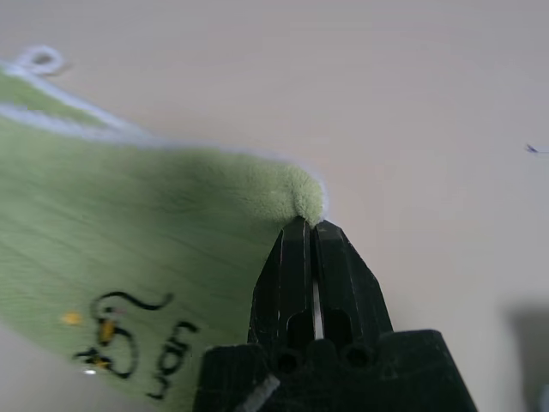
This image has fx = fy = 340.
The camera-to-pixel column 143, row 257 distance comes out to 14.3 cm.
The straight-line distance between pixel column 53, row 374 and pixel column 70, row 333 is 1.7 cm.
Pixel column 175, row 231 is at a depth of 14.9 cm.
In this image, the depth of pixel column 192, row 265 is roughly 14.4 cm.
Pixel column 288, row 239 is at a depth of 11.1 cm.
